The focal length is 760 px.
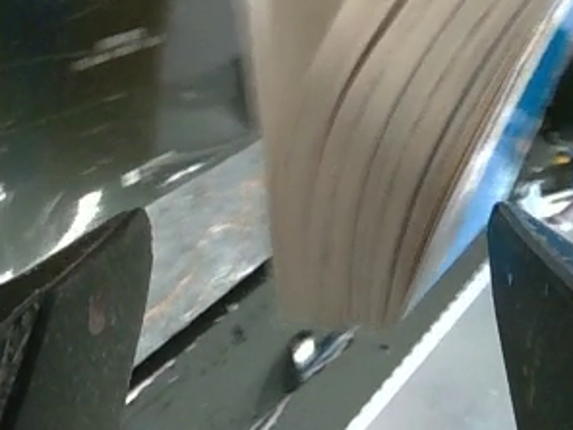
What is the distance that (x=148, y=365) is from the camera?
33.7cm

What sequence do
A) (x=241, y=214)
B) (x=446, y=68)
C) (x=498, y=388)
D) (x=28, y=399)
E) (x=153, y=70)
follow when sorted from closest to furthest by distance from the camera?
1. (x=28, y=399)
2. (x=446, y=68)
3. (x=153, y=70)
4. (x=241, y=214)
5. (x=498, y=388)

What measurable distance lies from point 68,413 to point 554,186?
537mm

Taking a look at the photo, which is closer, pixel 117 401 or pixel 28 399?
pixel 28 399

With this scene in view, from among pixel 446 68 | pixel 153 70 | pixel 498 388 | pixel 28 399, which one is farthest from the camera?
pixel 498 388

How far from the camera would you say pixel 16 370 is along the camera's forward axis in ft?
0.291

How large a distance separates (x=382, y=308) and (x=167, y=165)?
0.568ft

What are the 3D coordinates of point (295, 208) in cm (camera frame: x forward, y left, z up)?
(12.7, -0.2, 0.1)

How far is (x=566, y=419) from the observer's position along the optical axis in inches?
4.02

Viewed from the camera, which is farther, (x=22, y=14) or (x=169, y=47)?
(x=169, y=47)

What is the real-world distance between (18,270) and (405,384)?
29.6cm

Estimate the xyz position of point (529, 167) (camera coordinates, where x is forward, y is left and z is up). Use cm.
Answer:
(54.7, -17.8, 3.5)

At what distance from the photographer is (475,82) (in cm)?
11.2

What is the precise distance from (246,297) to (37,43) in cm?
17.5

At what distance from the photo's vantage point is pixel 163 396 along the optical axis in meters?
0.344

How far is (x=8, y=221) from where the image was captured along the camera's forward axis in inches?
9.22

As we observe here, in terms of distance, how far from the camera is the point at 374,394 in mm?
453

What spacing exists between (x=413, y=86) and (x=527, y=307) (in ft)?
0.127

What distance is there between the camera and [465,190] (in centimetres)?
11.9

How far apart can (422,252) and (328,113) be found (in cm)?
2.7

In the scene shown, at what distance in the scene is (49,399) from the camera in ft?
0.326

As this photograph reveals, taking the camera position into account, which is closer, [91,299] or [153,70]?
[91,299]

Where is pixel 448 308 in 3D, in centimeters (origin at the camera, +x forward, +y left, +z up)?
(49.9, -10.6, -6.0)
